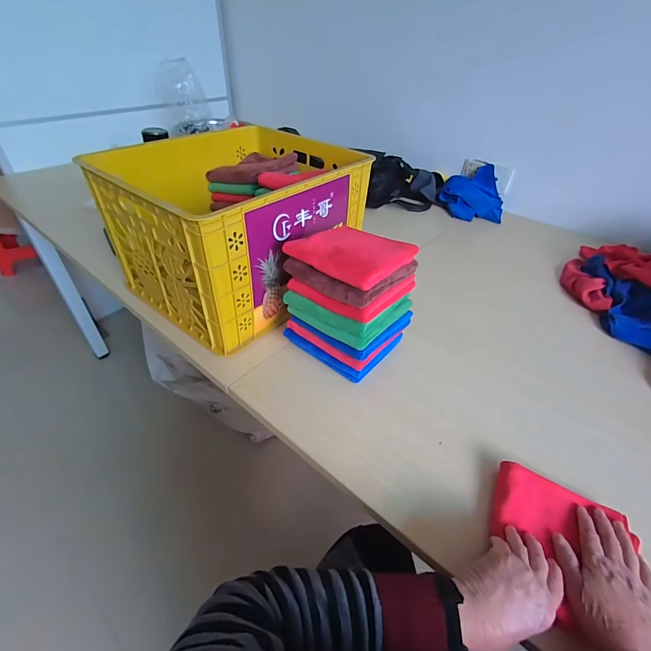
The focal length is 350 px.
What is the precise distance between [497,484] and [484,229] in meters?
1.088

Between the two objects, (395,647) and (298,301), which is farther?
(298,301)

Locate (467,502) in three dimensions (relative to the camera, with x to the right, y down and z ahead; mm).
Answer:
(200, 250, 490)

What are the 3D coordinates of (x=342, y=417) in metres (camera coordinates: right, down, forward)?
(0.029, 0.160, 0.608)

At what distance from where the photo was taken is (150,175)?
81.0 centimetres

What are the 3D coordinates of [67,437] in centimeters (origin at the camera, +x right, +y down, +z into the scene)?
(-135.2, 58.6, 182.2)

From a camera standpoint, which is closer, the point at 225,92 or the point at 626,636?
the point at 626,636

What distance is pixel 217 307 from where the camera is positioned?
60.8 centimetres

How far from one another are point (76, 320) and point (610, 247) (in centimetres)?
216.0

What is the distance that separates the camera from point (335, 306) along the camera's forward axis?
1.871ft

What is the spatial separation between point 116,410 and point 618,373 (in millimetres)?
2096

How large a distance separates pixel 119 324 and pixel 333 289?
6.094ft

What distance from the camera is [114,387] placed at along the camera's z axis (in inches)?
73.83

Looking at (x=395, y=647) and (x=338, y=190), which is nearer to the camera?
(x=395, y=647)

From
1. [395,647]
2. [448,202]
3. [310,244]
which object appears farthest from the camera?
[448,202]

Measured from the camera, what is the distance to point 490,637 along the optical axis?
33.2cm

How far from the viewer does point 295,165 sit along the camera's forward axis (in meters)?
0.929

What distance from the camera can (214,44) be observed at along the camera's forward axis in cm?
210.0

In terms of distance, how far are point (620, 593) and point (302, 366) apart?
531 mm

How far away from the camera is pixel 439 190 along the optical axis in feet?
4.702

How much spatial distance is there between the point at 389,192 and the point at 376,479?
120.2 cm

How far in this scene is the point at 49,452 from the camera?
5.854 ft

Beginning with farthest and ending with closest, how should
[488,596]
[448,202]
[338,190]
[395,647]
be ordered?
[448,202] → [338,190] → [488,596] → [395,647]
